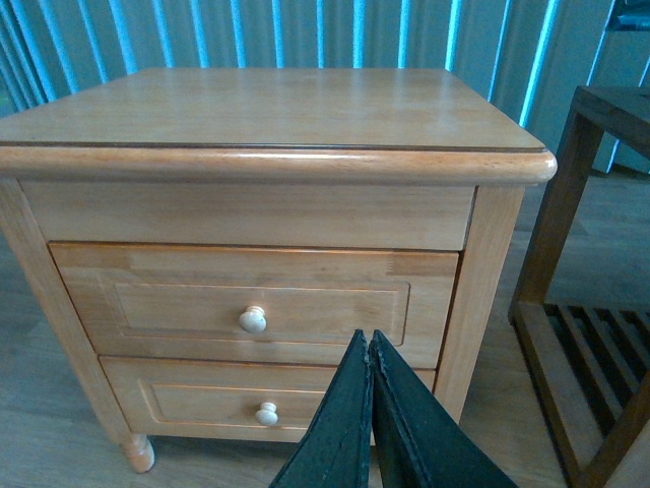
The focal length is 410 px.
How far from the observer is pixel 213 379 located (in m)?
0.447

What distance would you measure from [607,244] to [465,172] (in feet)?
3.406

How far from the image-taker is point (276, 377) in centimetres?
43.8

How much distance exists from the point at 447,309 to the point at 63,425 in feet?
2.152

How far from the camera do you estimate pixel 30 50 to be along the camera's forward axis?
58.21 inches

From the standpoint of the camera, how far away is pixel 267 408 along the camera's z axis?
46.1cm

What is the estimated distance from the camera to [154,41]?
55.77 inches

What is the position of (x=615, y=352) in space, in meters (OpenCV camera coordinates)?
(0.488, 0.174, 0.673)

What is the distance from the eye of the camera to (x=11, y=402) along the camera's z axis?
0.701m

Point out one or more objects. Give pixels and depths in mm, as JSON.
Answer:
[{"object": "dark wooden slatted rack", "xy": [583, 309], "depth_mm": 773}, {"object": "round pale knob", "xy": [251, 319], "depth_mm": 369}]

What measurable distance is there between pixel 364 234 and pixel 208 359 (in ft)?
0.739

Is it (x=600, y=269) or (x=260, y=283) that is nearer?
(x=260, y=283)

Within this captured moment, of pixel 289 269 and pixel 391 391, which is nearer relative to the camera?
pixel 391 391

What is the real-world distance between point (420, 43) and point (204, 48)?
2.442 ft

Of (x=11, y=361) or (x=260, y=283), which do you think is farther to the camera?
(x=11, y=361)

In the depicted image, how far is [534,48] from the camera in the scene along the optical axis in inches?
50.98

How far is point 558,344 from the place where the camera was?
27.71 inches

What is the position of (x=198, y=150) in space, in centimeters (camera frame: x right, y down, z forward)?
(-9.4, -7.2, 29.8)
